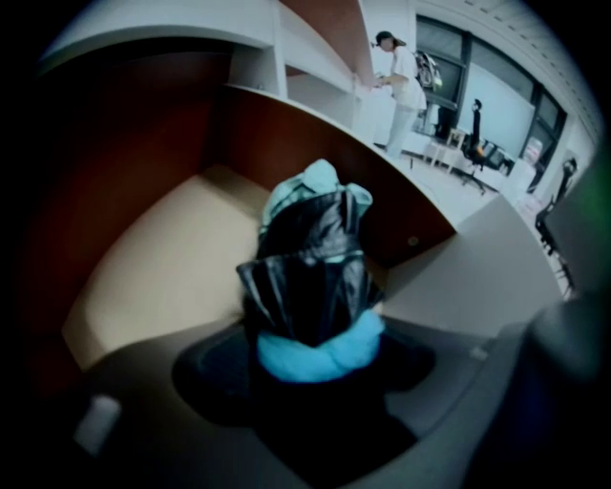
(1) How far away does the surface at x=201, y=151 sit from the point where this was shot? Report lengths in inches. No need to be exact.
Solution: 5 inches.
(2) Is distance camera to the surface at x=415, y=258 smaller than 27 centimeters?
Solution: Yes.
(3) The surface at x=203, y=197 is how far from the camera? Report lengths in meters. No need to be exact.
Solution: I'd say 0.13 meters.
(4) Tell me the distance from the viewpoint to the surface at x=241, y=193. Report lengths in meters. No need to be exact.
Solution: I'd estimate 0.15 meters.
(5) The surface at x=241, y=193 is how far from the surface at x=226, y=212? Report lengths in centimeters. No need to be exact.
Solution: About 3 centimeters apart.
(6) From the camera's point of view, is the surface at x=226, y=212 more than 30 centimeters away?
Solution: No.
